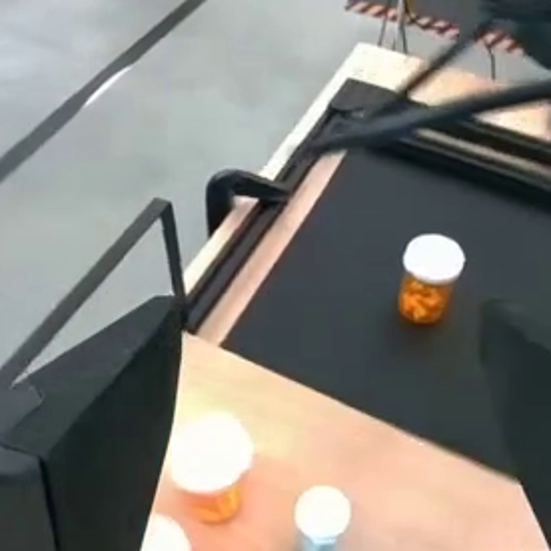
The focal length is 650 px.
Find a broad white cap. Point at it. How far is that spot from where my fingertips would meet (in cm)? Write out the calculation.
Where the fingertips would meet: pixel (333, 324), depth: about 11.0 cm
Broad white cap: pixel (212, 446), depth: about 35.8 cm
Ahead = object depth - fingertip depth = 35.8 - 11.0 = 24.8 cm
Right of the fingertips: about -4.4 cm
Down from the fingertips: about 11.1 cm
Distance = sqrt(ahead^2 + right^2 + down^2) = sqrt(24.8^2 + (-4.4)^2 + 11.1^2) = 27.5 cm
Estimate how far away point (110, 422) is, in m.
0.07
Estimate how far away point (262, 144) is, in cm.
194.7
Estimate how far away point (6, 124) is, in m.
2.00
